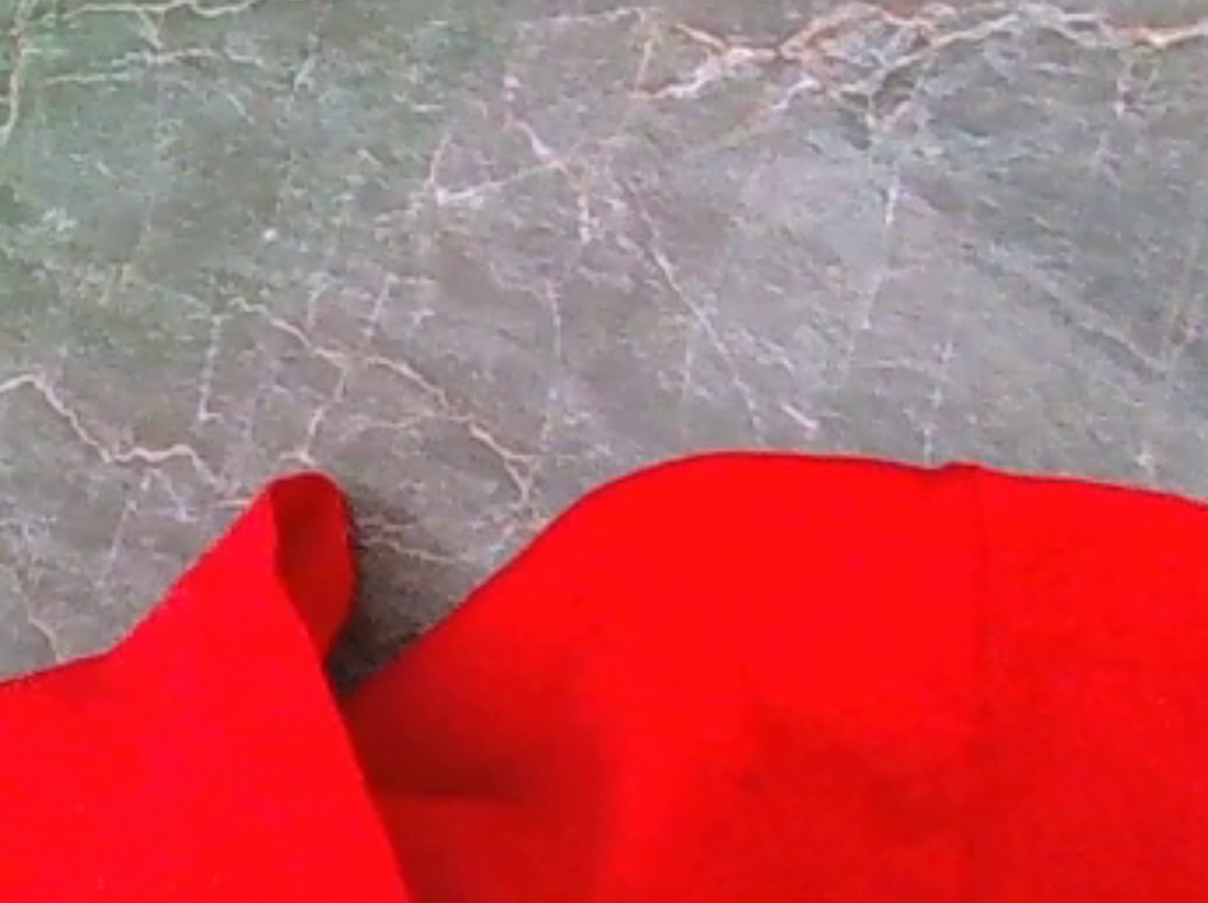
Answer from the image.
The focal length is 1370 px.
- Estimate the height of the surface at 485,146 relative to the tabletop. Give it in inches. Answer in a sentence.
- Measured up from the tabletop, the surface at 485,146 is at 0.0 inches.
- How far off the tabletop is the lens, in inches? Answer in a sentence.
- The camera is 5.0 inches above the tabletop.
